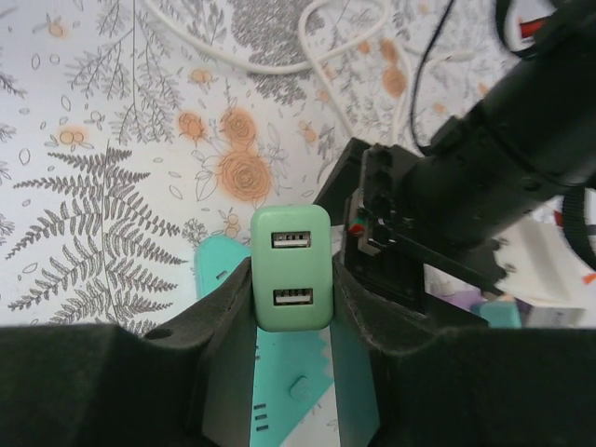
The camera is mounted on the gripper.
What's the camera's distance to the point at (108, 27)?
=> 26.9 centimetres.
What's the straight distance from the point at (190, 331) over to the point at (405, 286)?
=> 13.4 centimetres.
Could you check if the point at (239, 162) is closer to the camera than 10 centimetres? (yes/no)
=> No.
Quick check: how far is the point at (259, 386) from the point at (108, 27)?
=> 27.7 centimetres.
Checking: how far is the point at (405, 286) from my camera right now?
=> 18.5 centimetres.
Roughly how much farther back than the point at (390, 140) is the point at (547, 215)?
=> 11.4 centimetres.
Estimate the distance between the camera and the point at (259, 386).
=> 23.0 centimetres.
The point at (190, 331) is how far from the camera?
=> 7.6 centimetres.
